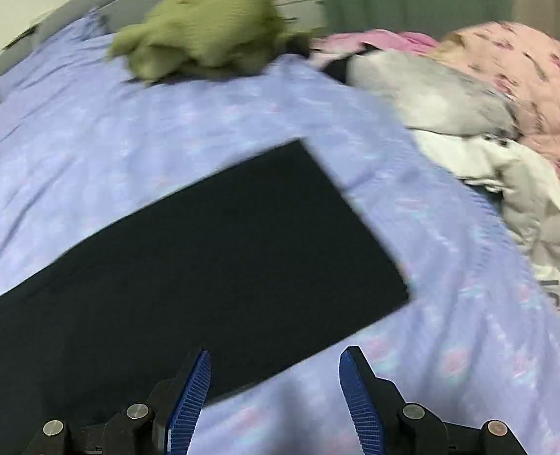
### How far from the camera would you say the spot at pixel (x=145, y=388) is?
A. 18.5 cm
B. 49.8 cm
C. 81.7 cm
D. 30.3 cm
A

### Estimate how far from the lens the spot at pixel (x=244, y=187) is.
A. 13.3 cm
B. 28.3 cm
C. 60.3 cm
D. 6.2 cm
B

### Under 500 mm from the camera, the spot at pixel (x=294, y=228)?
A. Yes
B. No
A

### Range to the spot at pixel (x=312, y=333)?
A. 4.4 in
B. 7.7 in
B

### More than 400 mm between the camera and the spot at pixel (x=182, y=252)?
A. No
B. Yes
A

